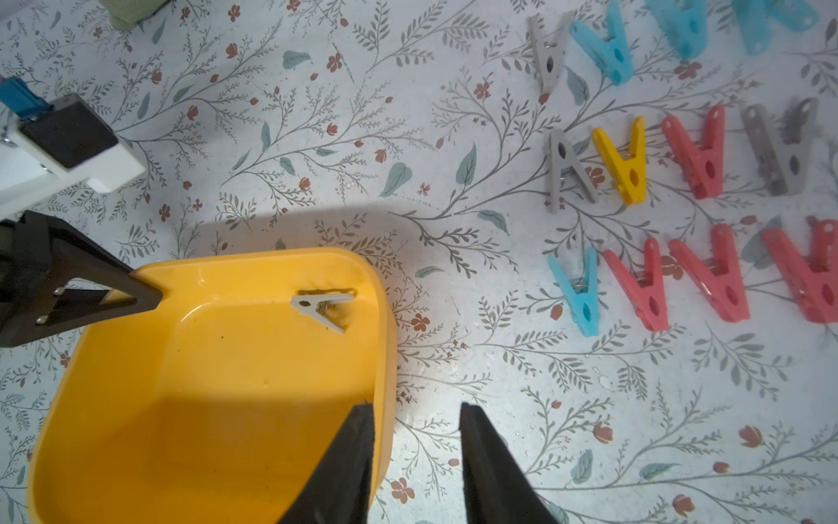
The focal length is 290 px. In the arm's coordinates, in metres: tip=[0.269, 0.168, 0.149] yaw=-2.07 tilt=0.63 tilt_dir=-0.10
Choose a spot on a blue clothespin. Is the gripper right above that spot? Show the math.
Blue clothespin: pixel (583, 302)
Where the gripper would land: (466, 347)
Gap right in the picture: about 0.080 m
Gap up in the picture: about 0.033 m
Picture right, in the arm's axes = (cos(yaw), sin(yaw)) = (cos(-2.07), sin(-2.07)) = (-0.479, -0.878)
Picture up, in the arm's axes = (-sin(yaw), cos(yaw)) = (0.878, -0.479)
Move = gap right * picture right + gap up * picture up = 0.080 * (-0.479, -0.878) + 0.033 * (0.878, -0.479) = (-0.009, -0.086) m
New position = tip + move = (0.269, 0.168) + (-0.009, -0.086) = (0.260, 0.082) m
Distance to move = sqrt((-0.009)^2 + (-0.086)^2) = 0.086 m
Lined up (within 0.02 m)? 0.086 >= 0.02, so no
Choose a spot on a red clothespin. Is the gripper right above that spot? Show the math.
Red clothespin: pixel (720, 282)
Where the gripper would land: (466, 347)
Gap right in the picture: about 0.157 m
Gap up in the picture: about 0.046 m
Picture right, in the arm's axes = (cos(yaw), sin(yaw)) = (cos(-2.07), sin(-2.07)) = (-0.479, -0.878)
Picture up, in the arm's axes = (-sin(yaw), cos(yaw)) = (0.878, -0.479)
Move = gap right * picture right + gap up * picture up = 0.157 * (-0.479, -0.878) + 0.046 * (0.878, -0.479) = (-0.035, -0.160) m
New position = tip + move = (0.269, 0.168) + (-0.035, -0.160) = (0.234, 0.008) m
Distance to move = sqrt((-0.035)^2 + (-0.160)^2) = 0.164 m
Lined up (within 0.02 m)? 0.164 >= 0.02, so no
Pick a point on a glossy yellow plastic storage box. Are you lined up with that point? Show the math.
Glossy yellow plastic storage box: pixel (211, 390)
Where the gripper would land: (466, 347)
Gap right in the picture: about -0.225 m
Gap up in the picture: about -0.043 m
Picture right, in the arm's axes = (cos(yaw), sin(yaw)) = (cos(-2.07), sin(-2.07)) = (-0.479, -0.878)
Picture up, in the arm's axes = (-sin(yaw), cos(yaw)) = (0.878, -0.479)
Move = gap right * picture right + gap up * picture up = -0.225 * (-0.479, -0.878) + (-0.043) * (0.878, -0.479) = (0.070, 0.218) m
New position = tip + move = (0.269, 0.168) + (0.070, 0.218) = (0.339, 0.386) m
Distance to move = sqrt(0.070^2 + 0.218^2) = 0.229 m
Lined up (within 0.02 m)? 0.229 >= 0.02, so no
